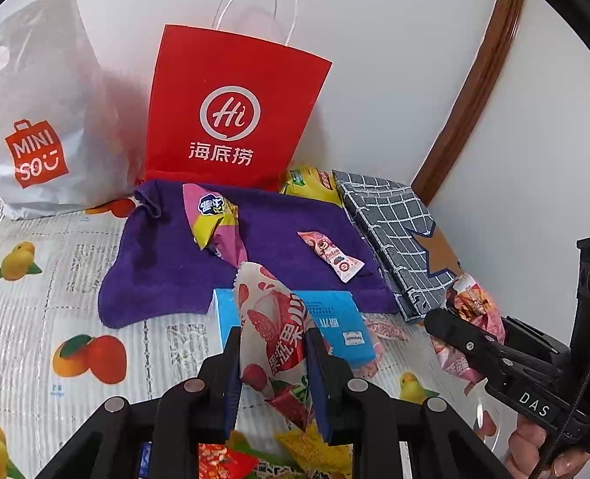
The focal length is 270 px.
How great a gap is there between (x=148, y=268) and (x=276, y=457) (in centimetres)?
23.8

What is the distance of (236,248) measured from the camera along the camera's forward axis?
1.088ft

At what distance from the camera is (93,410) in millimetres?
145

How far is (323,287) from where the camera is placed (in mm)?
359

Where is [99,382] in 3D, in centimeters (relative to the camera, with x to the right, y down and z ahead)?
(-17.7, 12.6, 16.7)

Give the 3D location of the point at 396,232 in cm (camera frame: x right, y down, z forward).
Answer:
(21.0, -1.7, 52.5)

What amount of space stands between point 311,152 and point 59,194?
488 mm

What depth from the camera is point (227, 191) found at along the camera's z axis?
0.406m

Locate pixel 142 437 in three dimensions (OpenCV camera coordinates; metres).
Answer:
(-0.044, 0.057, 0.052)

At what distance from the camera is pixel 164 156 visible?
1.136 ft

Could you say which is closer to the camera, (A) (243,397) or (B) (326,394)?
(B) (326,394)

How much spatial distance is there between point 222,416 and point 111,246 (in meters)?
0.314

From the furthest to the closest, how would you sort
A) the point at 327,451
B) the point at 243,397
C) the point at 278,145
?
the point at 278,145 > the point at 243,397 > the point at 327,451

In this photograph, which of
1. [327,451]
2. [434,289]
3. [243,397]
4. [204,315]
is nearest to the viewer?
[327,451]

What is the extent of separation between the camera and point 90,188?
287mm

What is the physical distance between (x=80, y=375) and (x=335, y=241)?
0.412 metres

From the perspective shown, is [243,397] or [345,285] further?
[345,285]

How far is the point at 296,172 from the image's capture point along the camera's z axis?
501 mm

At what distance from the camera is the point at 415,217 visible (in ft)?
1.877

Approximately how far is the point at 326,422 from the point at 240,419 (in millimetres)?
185

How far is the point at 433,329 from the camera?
149 millimetres

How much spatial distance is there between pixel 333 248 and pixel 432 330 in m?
0.249

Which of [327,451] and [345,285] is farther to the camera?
[345,285]
